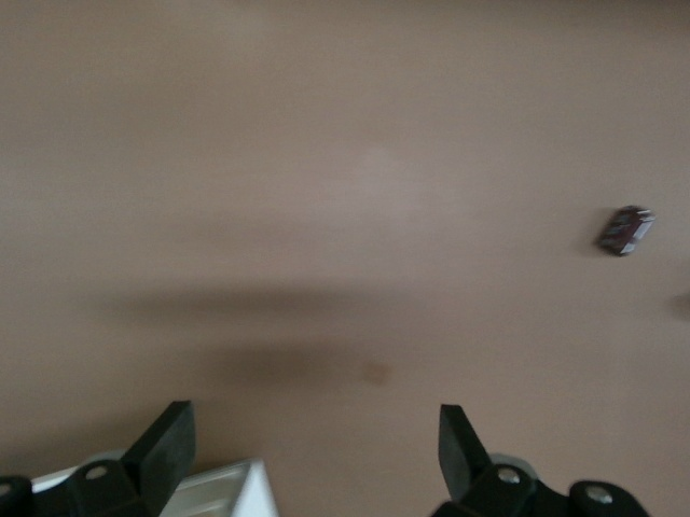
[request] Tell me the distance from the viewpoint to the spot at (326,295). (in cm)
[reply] 46.3
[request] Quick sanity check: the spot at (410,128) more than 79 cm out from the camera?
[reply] No
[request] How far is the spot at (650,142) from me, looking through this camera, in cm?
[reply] 46.7
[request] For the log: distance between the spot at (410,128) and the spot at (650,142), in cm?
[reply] 27.5
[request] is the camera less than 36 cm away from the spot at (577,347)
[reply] No
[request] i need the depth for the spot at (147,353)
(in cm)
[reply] 45.9
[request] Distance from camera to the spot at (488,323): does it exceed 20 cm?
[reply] Yes
